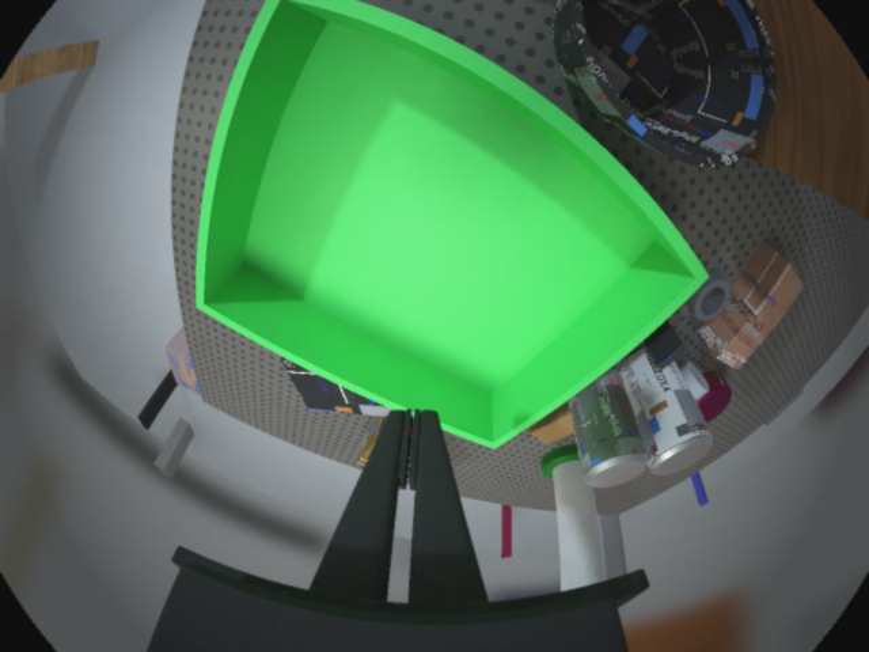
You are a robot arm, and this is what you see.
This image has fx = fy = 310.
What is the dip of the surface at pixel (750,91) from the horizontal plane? Around 86 degrees.
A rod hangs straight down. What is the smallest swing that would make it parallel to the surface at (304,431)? Around 90 degrees.
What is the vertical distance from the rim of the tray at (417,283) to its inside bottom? Around 6 cm.
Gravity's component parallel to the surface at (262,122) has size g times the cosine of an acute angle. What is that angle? Around 0 degrees.
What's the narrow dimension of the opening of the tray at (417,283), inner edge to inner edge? Around 22 cm.
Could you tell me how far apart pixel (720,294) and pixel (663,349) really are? Around 9 cm.
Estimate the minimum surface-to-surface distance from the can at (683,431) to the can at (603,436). Around 3 cm.
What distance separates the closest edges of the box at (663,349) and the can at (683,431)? Around 2 cm.
